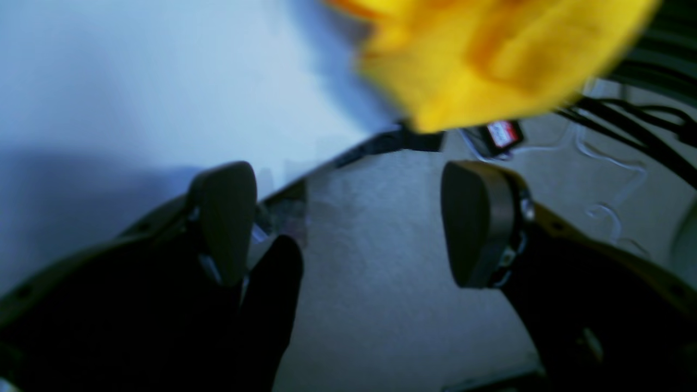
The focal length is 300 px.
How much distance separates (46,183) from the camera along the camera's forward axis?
16.5 cm

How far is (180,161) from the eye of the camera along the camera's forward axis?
157 mm

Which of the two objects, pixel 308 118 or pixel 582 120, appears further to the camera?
pixel 582 120

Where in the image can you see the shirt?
(490, 55)

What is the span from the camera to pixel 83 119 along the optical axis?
14.5 centimetres

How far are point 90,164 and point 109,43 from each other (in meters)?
0.07

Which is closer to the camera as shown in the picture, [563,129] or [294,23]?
[294,23]

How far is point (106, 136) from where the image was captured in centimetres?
15.0

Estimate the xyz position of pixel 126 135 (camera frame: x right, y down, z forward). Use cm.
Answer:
(-11.6, -3.2, 15.0)

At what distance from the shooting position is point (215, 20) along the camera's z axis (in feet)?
0.41

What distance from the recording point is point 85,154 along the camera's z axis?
0.16 meters

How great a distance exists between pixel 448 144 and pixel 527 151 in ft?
0.82

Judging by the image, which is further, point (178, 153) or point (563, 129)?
point (563, 129)

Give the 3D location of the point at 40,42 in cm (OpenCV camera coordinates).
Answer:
(-13.8, -6.9, 12.6)

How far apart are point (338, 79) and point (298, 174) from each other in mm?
53

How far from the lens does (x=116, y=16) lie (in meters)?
0.12

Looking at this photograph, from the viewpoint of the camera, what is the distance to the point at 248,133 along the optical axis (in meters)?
0.15

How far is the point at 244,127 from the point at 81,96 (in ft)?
0.25
